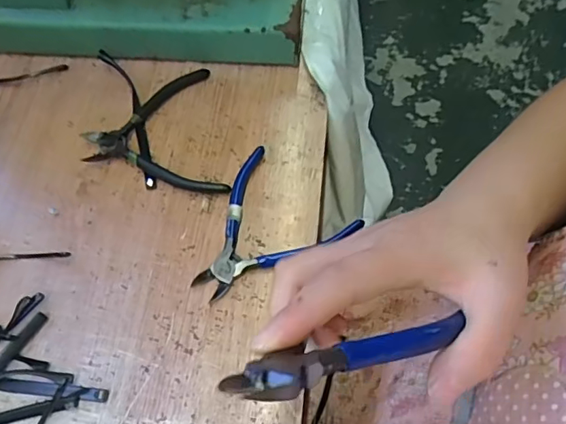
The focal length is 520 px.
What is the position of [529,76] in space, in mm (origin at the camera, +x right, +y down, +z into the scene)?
(647, -357, 1422)

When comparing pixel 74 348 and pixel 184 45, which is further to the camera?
pixel 184 45

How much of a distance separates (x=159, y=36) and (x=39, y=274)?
0.715 feet

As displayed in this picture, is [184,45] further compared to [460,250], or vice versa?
[184,45]

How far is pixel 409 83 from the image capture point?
4.672 ft

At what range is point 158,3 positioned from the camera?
441 millimetres

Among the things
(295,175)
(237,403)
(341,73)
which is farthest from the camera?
(341,73)

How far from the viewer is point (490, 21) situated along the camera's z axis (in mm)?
1528

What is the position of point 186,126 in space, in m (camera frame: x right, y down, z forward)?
(-0.080, -0.071, 0.432)

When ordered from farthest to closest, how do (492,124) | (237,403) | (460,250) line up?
(492,124)
(237,403)
(460,250)

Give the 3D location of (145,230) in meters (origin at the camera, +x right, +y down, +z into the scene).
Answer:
(-0.104, 0.014, 0.388)

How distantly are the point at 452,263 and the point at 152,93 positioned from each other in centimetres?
31.9

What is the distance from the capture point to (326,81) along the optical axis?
1.466 feet

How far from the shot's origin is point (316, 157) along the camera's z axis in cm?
41.8

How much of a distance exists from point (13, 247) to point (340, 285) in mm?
290

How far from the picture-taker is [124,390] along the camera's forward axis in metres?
0.335

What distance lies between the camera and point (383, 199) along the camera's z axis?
75.2 cm

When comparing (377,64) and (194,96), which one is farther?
(377,64)

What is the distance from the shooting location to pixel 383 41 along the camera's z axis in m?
1.508

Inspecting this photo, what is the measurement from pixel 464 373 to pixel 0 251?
1.082ft

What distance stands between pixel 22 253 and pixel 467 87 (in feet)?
4.253

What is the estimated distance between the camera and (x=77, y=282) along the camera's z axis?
0.370 metres

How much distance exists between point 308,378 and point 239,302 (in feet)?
0.651
